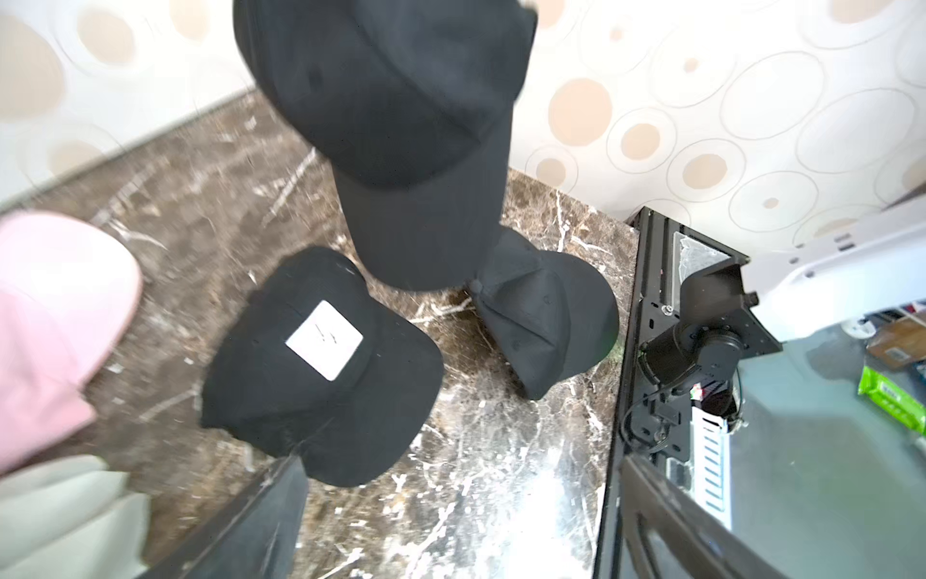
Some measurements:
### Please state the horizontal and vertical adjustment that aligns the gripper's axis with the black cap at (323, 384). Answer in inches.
Left 4.6 inches, then down 4.3 inches.

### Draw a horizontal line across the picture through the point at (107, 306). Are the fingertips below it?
Yes.

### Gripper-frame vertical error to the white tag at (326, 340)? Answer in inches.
Down 3.2 inches.

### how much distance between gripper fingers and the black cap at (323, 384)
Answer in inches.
8.7 inches.

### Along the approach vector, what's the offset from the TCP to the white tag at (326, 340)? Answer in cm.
17.5 centimeters.

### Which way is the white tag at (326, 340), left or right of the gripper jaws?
Left.

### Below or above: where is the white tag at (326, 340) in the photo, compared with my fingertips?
Above.

